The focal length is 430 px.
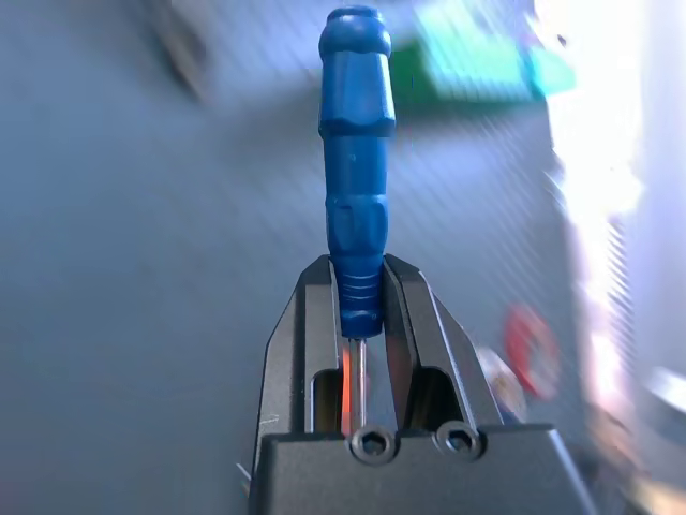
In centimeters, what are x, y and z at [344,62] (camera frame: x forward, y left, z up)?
(11.0, 0.0, 5.1)

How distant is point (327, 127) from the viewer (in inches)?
4.43

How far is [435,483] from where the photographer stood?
5.7cm

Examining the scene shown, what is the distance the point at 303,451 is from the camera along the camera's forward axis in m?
0.06

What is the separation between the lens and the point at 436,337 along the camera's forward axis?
9.2cm

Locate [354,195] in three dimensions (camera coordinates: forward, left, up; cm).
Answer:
(11.4, -0.3, 1.7)

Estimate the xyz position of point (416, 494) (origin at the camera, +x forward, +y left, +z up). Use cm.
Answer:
(5.6, -1.0, -3.1)

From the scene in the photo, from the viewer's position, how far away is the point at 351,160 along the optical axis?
0.11 metres

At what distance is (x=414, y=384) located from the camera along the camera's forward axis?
0.09 metres

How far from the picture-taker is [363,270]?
0.12 metres

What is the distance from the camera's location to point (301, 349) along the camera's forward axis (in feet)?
0.29

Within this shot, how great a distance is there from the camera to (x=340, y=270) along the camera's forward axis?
119 millimetres
